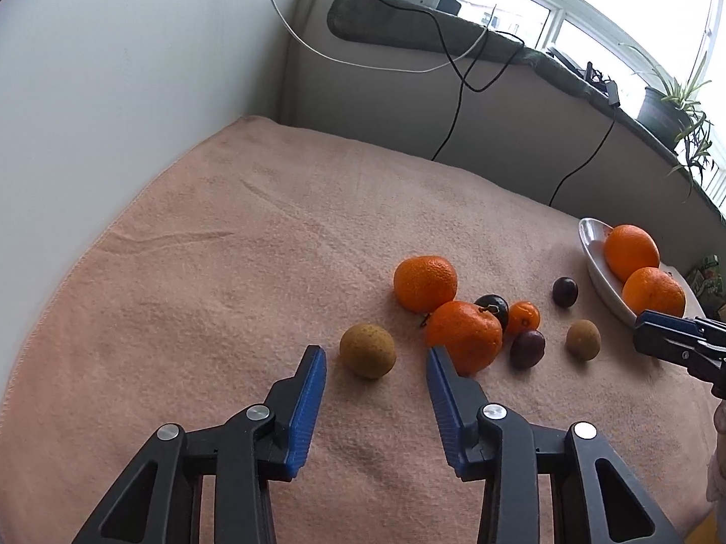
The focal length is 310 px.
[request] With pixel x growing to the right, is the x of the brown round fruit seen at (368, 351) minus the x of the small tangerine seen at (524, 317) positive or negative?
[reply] negative
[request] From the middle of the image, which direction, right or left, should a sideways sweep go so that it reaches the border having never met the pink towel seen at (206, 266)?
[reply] right
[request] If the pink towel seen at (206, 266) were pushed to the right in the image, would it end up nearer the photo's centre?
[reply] yes
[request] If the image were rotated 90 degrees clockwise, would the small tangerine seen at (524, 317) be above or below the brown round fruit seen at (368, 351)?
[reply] below
